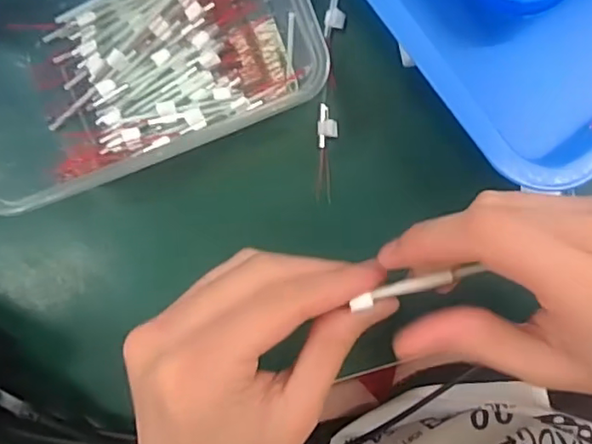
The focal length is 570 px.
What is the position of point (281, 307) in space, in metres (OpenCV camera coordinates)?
(-0.004, 0.029, 0.191)

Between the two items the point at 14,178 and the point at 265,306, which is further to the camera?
the point at 14,178

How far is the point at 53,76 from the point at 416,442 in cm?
32.7

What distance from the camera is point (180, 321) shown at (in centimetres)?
18.9

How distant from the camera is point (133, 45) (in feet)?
1.065

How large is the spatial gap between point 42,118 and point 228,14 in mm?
116

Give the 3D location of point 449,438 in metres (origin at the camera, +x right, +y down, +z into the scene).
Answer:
(0.113, 0.160, 0.396)

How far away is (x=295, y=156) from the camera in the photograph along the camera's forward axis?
13.08 inches

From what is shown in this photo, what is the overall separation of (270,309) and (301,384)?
0.104ft

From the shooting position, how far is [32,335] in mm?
342

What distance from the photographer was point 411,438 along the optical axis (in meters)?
0.402

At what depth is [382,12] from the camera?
26.8 cm

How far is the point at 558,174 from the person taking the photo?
24.9 centimetres

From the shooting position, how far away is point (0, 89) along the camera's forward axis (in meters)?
0.339

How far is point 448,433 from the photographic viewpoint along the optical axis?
1.308ft

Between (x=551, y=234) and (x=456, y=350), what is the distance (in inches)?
1.97

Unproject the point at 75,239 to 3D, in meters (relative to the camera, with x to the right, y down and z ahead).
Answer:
(-0.118, 0.011, 0.338)

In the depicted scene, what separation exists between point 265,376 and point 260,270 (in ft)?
0.124
